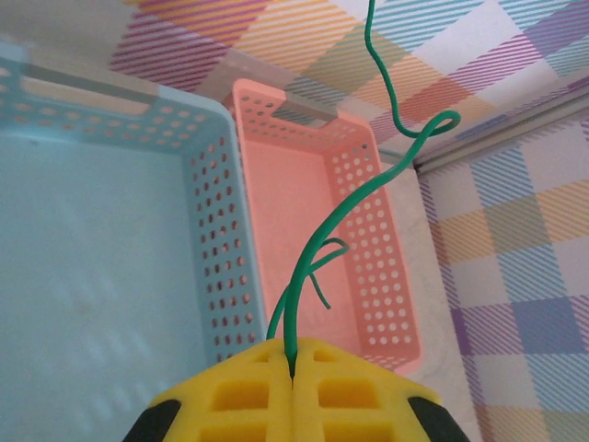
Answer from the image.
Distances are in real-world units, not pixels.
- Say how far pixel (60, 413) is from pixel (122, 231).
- 5.3 in.
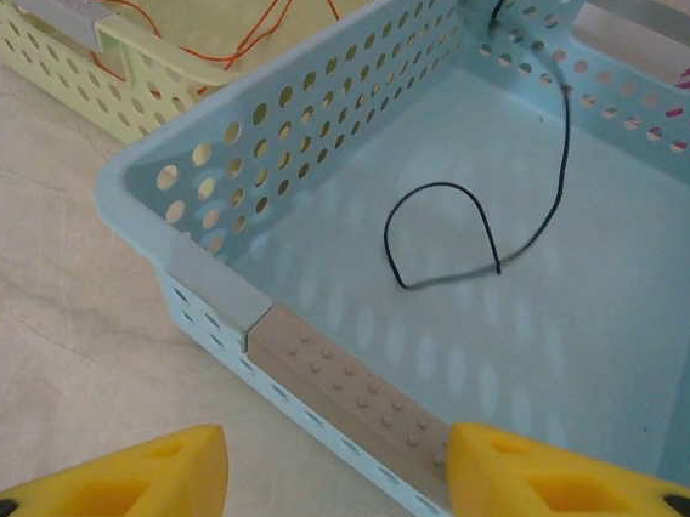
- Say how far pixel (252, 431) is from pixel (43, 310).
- 3.9 in.
